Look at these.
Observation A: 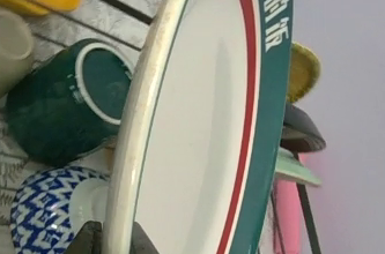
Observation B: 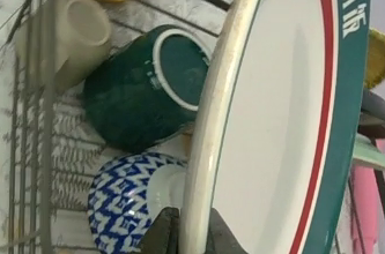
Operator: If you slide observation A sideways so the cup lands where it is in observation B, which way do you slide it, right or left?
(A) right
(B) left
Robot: A
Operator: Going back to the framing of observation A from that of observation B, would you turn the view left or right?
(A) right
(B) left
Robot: A
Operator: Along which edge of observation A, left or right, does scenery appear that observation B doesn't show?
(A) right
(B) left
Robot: A
